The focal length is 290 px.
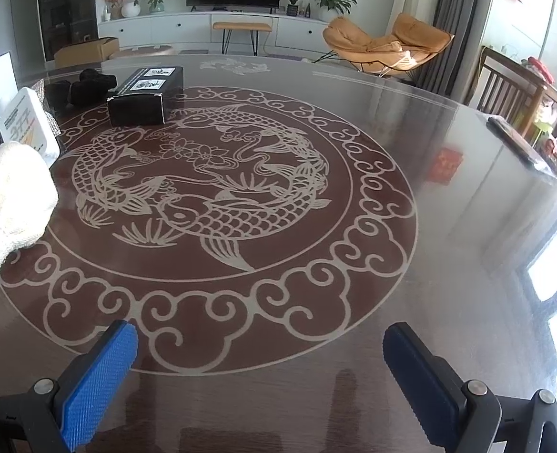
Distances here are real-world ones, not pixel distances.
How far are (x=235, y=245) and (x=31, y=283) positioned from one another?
0.427 feet

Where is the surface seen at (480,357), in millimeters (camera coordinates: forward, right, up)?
(133, 124, -76)

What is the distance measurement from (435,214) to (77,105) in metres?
0.416

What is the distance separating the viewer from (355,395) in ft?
0.382

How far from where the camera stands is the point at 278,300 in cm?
14.7

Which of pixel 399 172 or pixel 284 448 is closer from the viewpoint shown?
pixel 284 448

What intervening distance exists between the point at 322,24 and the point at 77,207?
276.0 cm

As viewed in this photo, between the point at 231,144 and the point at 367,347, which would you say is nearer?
the point at 367,347

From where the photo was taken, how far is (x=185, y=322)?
13.1 centimetres

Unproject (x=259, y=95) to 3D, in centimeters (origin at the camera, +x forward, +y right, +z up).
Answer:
(33.6, -2.1, 16.2)

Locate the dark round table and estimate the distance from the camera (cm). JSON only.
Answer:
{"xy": [467, 245], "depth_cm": 19.9}

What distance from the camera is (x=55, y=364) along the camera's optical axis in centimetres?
10.0

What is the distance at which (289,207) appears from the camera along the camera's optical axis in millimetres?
198

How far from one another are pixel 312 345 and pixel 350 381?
26 mm

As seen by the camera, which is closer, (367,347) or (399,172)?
(367,347)

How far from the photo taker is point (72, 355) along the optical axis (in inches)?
4.16

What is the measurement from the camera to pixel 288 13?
2.219 meters

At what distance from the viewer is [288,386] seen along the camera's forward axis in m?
0.116
